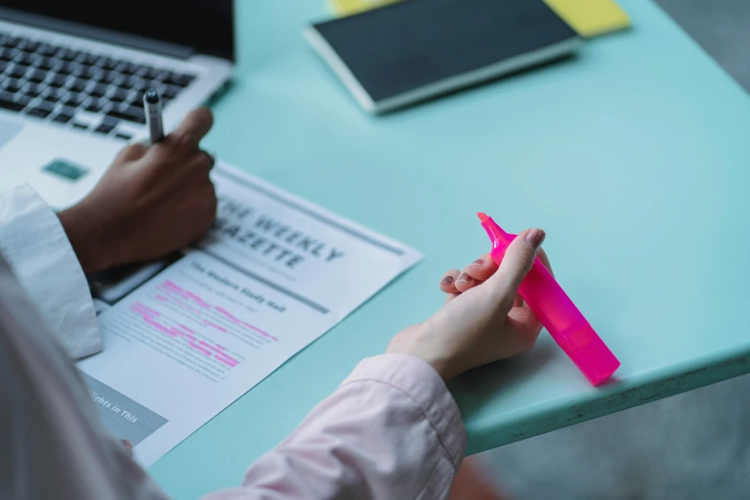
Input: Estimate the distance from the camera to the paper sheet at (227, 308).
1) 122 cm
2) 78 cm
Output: 2
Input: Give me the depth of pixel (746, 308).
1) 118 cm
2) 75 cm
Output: 2
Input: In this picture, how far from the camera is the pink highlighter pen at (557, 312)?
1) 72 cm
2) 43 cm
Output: 1
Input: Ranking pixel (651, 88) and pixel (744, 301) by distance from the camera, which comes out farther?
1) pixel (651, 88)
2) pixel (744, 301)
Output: 1
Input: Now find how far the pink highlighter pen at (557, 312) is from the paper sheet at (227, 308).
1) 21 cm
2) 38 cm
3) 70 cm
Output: 1
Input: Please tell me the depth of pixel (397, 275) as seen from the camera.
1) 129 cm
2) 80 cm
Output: 2
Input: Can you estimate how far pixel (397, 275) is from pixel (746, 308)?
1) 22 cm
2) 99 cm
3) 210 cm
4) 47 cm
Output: 1
